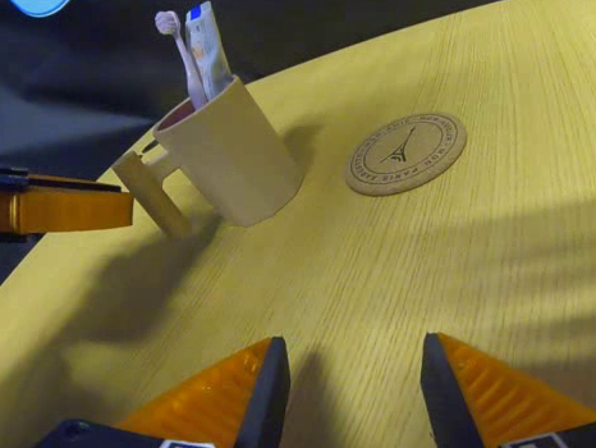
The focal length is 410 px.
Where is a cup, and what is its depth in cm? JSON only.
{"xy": [223, 146], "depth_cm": 28.8}
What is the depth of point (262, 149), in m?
0.31
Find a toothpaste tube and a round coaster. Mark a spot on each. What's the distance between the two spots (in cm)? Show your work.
Toothpaste tube: at (200, 18), depth: about 26.6 cm
Round coaster: at (411, 150), depth: about 29.6 cm
Difference in the image plane: about 18.7 cm
Depth difference = 29.6 - 26.6 = 3.0 cm
Distance = sqrt(difference in the image plane^2 + depth difference^2) = sqrt(18.7^2 + 3.0^2) = 18.9 cm
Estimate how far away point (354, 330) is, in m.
0.18
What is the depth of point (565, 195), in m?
0.19
